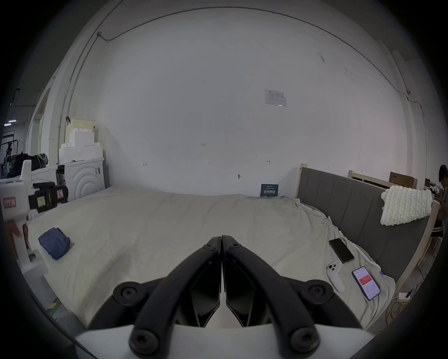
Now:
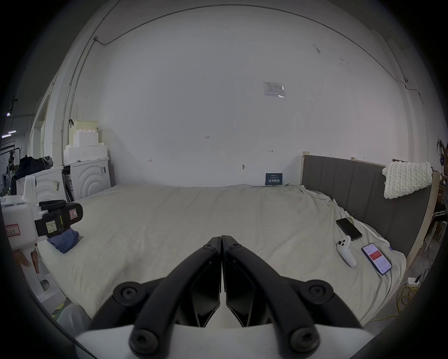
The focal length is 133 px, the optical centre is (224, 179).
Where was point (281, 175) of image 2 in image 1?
[277, 186]
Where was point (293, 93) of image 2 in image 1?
[294, 103]
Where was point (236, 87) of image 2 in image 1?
[236, 94]
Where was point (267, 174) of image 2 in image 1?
[262, 185]
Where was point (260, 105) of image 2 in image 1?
[259, 114]
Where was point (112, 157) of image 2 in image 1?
[107, 158]
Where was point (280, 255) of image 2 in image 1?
hidden
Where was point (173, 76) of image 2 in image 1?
[172, 79]
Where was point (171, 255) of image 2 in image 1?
[161, 271]
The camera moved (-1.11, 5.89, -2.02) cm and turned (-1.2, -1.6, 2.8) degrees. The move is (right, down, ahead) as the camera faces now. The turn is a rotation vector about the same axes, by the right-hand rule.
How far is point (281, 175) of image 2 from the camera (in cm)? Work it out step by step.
Same point in image 1: (277, 186)
Lens distortion: small
Without the rotation = (277, 186) rotated by (1.2, 1.6, -2.8) degrees = (282, 181)
Parallax in y = 181 − 175 = 6 px, too small to triangulate
Depth by eye ≈ 124.5 cm
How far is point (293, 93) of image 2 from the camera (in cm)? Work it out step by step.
Same point in image 1: (294, 103)
Lens distortion: too large to triangulate
Depth by eye ≈ 105.8 cm
